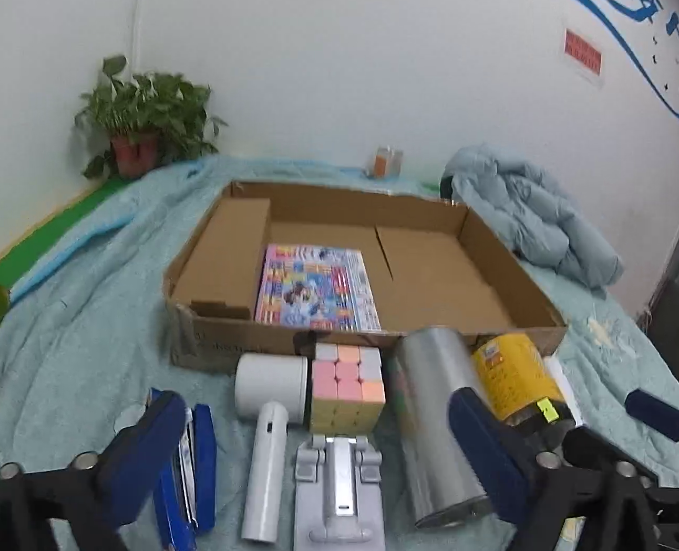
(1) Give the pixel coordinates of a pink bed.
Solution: Not in view.
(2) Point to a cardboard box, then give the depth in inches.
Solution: x=515, y=275, 19.7 inches
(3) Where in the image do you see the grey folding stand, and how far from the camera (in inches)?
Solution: x=339, y=499, 8.4 inches
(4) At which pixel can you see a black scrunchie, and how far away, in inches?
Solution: Not found.
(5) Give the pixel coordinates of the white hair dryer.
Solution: x=265, y=452
